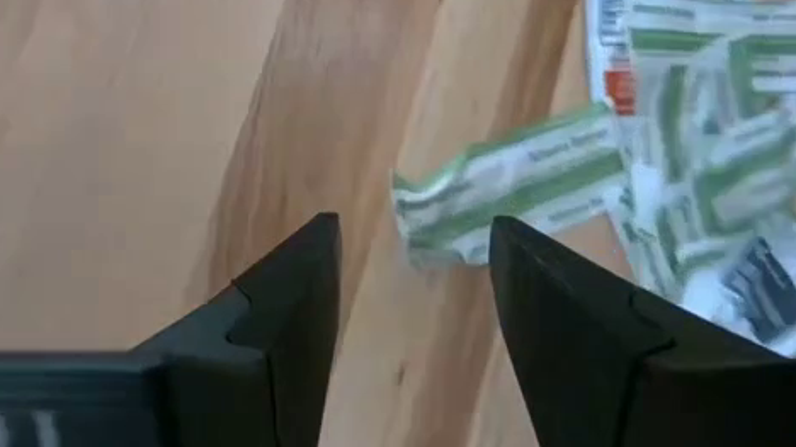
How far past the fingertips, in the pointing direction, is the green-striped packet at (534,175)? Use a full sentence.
In the gripper's forward direction, the gap from the tips to the green-striped packet at (534,175) measures 59 mm.
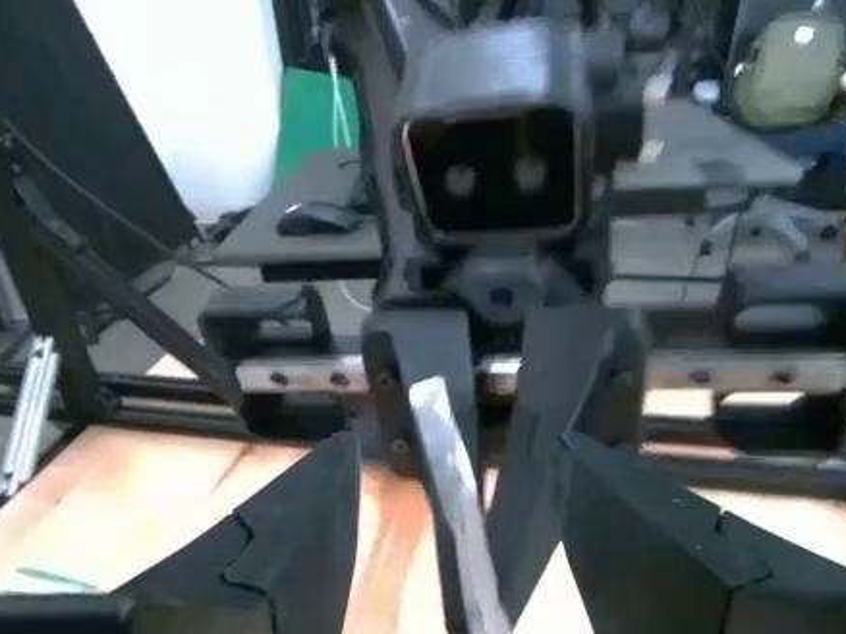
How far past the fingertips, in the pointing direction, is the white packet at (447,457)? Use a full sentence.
In the gripper's forward direction, the gap from the tips to the white packet at (447,457) measures 24 mm.
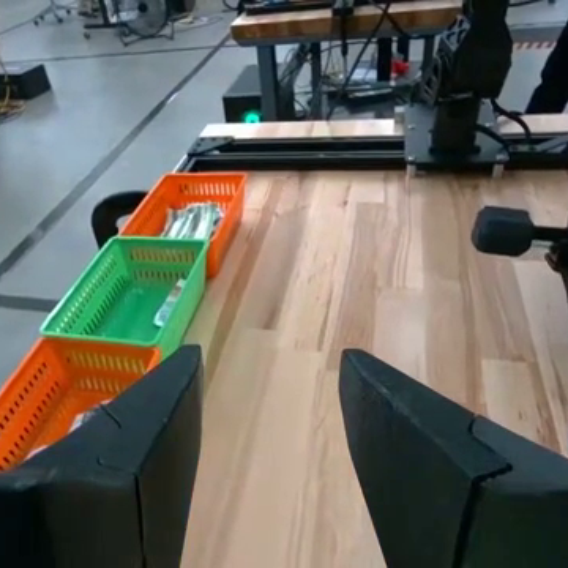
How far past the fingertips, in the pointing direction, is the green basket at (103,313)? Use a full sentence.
In the gripper's forward direction, the gap from the tips to the green basket at (103,313) measures 382 mm.
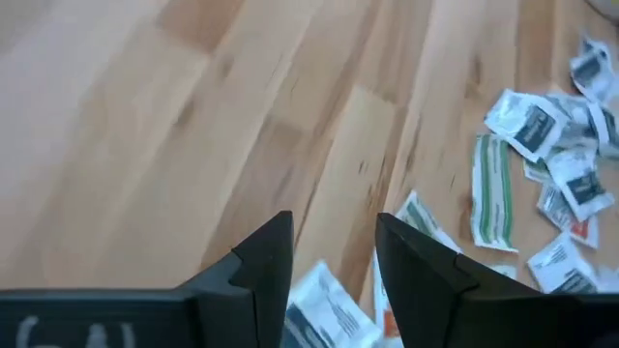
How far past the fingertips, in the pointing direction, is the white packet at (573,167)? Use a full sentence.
In the gripper's forward direction, the gap from the tips to the white packet at (573,167) measures 139 mm.
